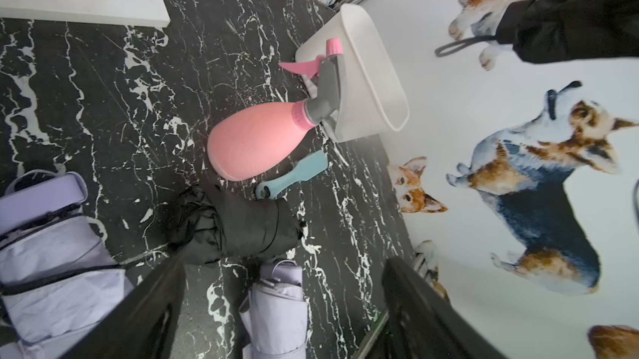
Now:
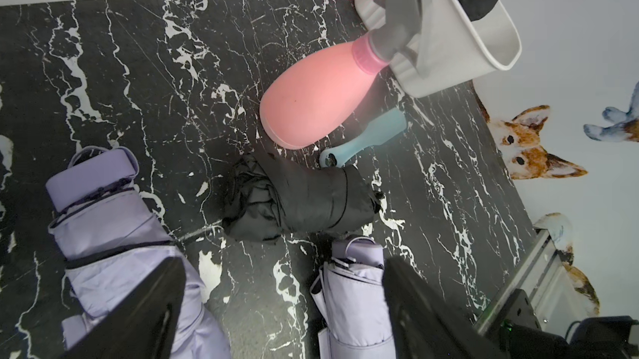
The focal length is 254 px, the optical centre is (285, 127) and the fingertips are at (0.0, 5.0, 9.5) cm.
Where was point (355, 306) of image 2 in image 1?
[277, 320]
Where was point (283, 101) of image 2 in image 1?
[232, 141]
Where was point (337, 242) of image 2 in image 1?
[265, 265]
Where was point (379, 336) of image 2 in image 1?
[294, 344]
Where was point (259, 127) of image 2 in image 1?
[205, 159]
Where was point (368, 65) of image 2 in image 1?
[302, 123]
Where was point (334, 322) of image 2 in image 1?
[257, 335]
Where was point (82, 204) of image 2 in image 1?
[28, 229]
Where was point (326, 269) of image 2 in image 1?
[255, 289]
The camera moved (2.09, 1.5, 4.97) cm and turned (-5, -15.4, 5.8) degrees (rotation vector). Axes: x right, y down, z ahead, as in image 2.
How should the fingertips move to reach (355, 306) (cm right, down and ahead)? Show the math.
Match in image 1: (277, 320)
Lens distortion: small, but non-square pixels can throw off triangulation
Depth ≈ 22.8 cm
Right of the camera ≈ 6.4 cm
Down from the camera ≈ 15.1 cm
Offset = (right, down, depth) - fingertips = (6.4, 15.1, 22.8) - (0.0, 5.0, 9.5) = (6.4, 10.1, 13.3) cm
Between the fingers? no
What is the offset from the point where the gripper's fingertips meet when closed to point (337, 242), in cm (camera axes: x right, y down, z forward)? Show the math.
Match in image 1: (265, 265)
Lens distortion: small
Without the rotation = (265, 265) rotated by (5, 15.4, -5.8) degrees = (346, 238)
Disparity in x = 346 - 337 = 9 px, too small to triangulate
Depth ≈ 27.6 cm
Right of the camera ≈ 5.6 cm
Down from the camera ≈ 11.8 cm
Offset = (right, down, depth) - fingertips = (5.6, 11.8, 27.6) - (0.0, 5.0, 9.5) = (5.6, 6.8, 18.1) cm
Between the fingers? no
